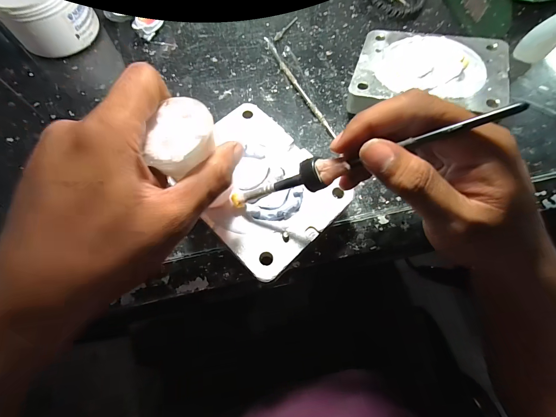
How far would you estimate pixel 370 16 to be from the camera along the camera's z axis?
366 millimetres

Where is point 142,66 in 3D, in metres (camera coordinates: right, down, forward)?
(-0.071, -0.074, 0.144)

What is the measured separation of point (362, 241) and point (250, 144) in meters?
0.136

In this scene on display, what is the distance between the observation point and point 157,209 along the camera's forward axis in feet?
0.446

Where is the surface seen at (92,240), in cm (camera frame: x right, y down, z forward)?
(-8.0, 1.4, 12.0)

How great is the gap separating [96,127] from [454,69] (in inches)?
12.06

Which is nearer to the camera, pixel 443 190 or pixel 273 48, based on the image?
pixel 443 190

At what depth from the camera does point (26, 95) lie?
315 mm

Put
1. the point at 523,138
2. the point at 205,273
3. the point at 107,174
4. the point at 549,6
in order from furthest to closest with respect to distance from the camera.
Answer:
the point at 549,6 → the point at 523,138 → the point at 205,273 → the point at 107,174

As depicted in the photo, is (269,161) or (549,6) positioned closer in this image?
(269,161)

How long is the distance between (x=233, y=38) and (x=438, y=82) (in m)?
0.243

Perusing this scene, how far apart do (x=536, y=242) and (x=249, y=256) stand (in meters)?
0.180

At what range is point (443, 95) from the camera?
0.258 metres

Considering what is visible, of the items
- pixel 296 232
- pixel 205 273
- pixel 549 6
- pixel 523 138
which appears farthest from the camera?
pixel 549 6

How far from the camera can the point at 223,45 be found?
0.342 m

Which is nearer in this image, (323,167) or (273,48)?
(323,167)

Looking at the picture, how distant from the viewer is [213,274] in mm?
245

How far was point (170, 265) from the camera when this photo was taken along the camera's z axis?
24.8 centimetres

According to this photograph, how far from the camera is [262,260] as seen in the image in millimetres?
211

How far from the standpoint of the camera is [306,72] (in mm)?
328

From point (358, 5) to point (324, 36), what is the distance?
79 millimetres

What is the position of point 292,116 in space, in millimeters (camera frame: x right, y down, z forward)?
(16, -101, 305)

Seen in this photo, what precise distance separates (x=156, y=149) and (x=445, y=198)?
0.491 ft
